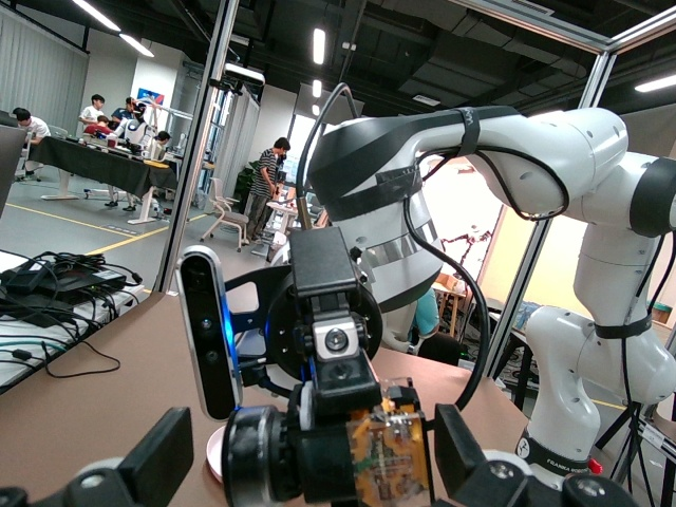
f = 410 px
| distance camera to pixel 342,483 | 159 mm |
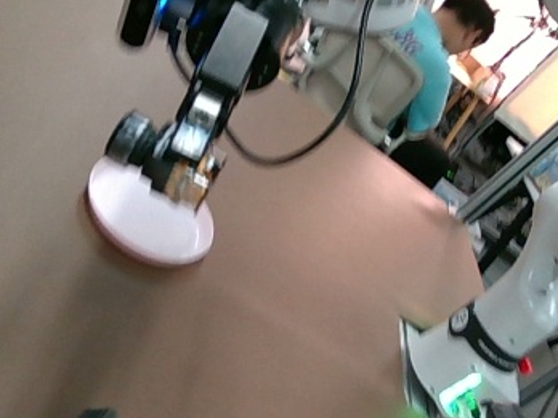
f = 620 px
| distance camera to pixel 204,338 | 796 mm |
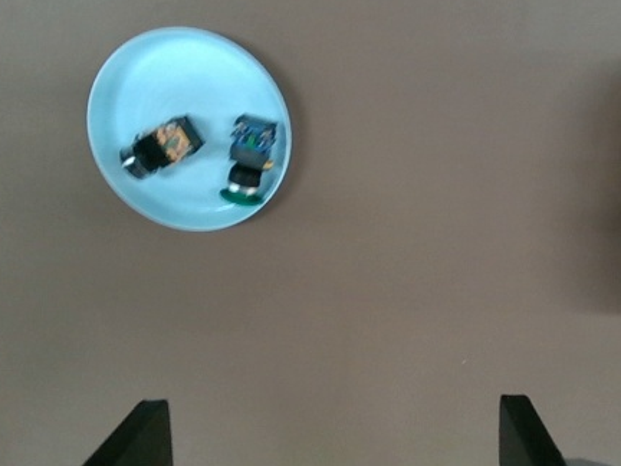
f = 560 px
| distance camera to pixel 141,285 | 603 mm |
